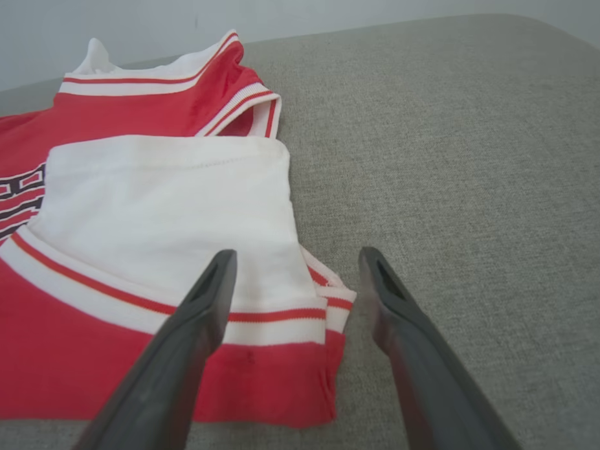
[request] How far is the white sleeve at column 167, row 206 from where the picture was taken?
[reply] 0.156 metres
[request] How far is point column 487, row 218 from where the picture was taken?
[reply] 0.148 metres
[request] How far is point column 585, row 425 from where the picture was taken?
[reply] 0.101 metres
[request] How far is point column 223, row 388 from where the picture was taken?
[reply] 0.113 metres
